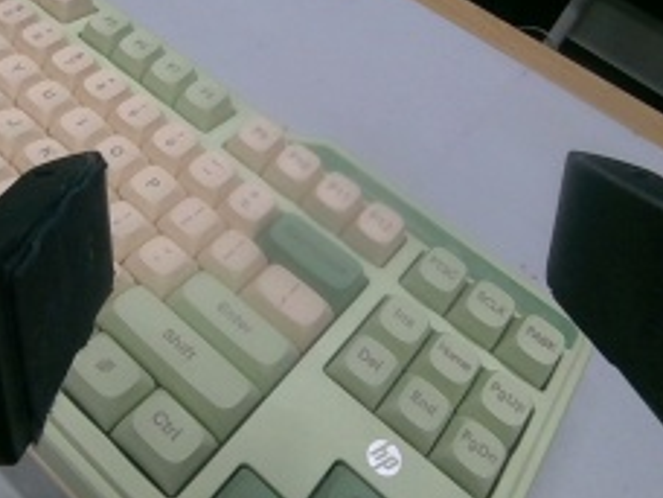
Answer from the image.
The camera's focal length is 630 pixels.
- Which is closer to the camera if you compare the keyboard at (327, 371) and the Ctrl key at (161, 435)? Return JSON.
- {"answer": "Ctrl key"}
